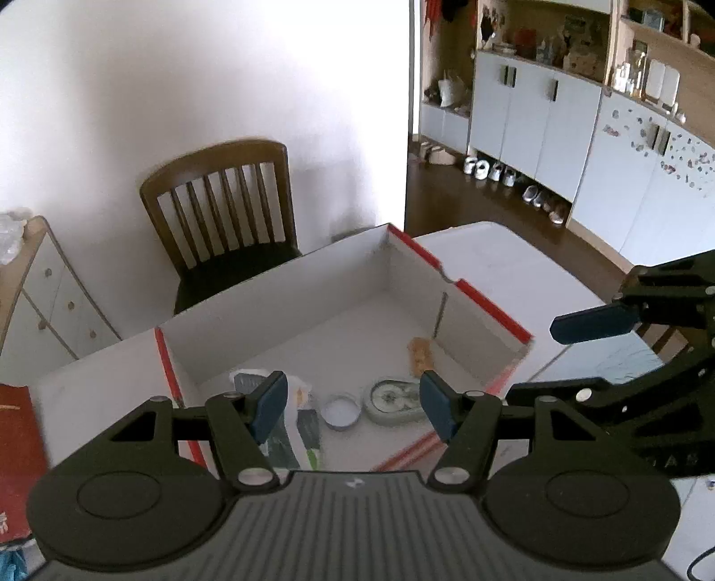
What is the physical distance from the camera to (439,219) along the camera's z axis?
1.97m

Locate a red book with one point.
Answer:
[17, 447]

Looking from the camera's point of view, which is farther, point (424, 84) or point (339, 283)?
point (424, 84)

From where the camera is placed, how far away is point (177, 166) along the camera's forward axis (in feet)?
2.67

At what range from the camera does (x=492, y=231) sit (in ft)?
1.80

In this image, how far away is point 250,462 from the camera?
0.212 ft

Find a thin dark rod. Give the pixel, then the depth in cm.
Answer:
[438, 317], 37.0 cm

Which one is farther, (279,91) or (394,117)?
(394,117)

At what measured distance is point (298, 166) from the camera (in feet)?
3.46

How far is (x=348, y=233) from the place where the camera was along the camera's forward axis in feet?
4.44

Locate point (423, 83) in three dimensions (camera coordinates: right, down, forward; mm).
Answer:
(623, -1865, 2470)

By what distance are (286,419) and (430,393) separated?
0.725 ft

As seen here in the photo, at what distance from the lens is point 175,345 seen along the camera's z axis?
0.990 feet

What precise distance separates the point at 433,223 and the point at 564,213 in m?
0.94

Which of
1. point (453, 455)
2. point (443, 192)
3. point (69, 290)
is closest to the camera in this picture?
point (453, 455)

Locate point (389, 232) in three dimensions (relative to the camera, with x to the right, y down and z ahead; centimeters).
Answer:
(4.2, -7.4, 38.3)

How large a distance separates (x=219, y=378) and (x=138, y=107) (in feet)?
2.65

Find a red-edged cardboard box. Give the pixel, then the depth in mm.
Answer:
(286,313), 372 mm

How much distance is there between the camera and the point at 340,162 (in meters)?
1.12

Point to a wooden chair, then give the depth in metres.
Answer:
(223, 214), 1.005 metres

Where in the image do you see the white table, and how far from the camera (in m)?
(513,267), 0.483 m

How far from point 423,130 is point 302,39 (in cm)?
225.5
